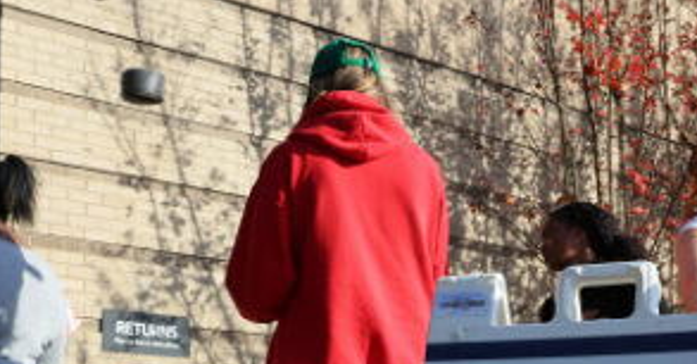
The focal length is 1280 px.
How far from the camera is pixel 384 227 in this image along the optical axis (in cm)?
354

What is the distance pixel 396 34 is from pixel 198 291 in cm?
280

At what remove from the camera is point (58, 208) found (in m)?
8.04

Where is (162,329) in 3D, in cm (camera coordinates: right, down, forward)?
(-124, 98, 850)

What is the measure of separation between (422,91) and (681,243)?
7.33 metres

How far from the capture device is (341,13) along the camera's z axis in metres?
9.92

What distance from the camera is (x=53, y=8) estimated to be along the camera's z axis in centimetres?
837

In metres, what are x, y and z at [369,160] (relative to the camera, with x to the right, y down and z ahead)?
(0.06, -0.06, 3.56)

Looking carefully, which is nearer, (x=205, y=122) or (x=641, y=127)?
(x=205, y=122)

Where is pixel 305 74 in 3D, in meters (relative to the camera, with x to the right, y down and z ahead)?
(-0.32, -0.81, 9.76)

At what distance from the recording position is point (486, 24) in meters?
11.0

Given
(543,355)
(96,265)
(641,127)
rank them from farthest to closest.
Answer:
(641,127)
(96,265)
(543,355)

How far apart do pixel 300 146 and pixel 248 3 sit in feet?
19.5

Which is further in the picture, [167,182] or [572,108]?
[572,108]

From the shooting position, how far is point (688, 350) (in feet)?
8.00

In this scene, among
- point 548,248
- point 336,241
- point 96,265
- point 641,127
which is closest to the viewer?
point 336,241

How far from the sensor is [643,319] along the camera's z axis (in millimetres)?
2507

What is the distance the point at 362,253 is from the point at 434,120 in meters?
7.07

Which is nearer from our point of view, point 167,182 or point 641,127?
point 167,182

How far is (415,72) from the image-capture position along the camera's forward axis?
34.1 feet

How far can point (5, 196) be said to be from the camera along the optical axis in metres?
4.21

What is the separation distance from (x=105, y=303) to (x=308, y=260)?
16.4ft

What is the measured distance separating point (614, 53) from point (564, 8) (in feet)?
2.12
